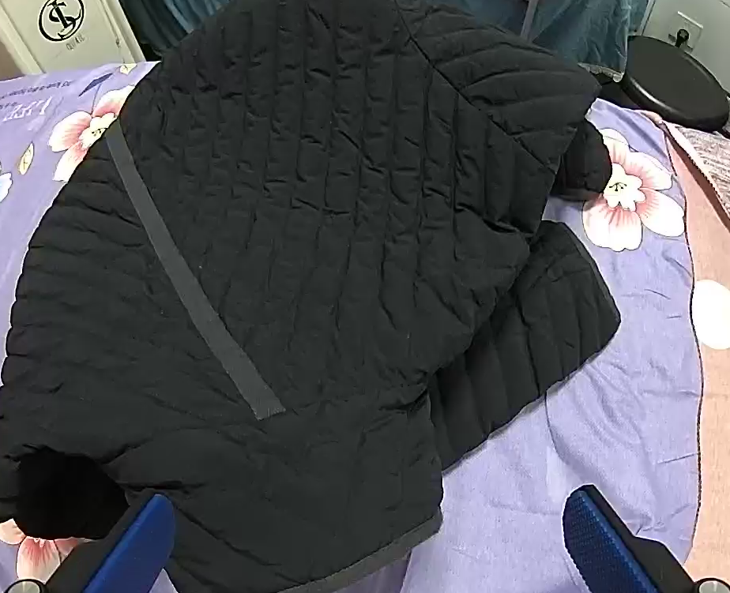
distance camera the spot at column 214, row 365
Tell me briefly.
The depth is 25.7 cm.
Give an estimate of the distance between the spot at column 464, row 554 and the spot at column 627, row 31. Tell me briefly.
It's about 90.9 cm.
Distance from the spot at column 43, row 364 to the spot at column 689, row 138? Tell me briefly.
Around 66.5 cm.
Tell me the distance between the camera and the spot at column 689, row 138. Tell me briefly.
About 47.2 cm.
